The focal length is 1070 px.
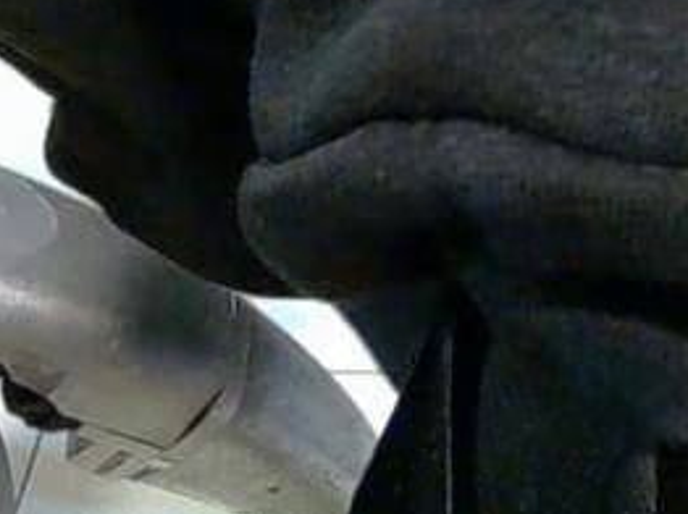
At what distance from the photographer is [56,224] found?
423 millimetres

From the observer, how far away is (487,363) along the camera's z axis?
2.82 inches

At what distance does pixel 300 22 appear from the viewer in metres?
0.092

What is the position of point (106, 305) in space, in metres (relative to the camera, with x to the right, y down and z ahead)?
(-0.089, 0.017, 0.422)

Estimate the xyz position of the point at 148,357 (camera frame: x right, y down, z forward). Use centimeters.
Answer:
(-7.6, 3.9, 43.7)

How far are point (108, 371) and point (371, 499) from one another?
366 millimetres

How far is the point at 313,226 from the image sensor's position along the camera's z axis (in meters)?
0.078

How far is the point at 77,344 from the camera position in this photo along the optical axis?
16.41 inches

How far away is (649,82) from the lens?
0.063 m

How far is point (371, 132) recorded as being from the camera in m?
0.072

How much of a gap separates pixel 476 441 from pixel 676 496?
0.55 inches

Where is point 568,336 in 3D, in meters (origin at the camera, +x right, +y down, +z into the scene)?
(0.014, 0.005, 0.064)

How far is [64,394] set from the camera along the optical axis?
1.414 feet

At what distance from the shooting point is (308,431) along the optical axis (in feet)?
1.708
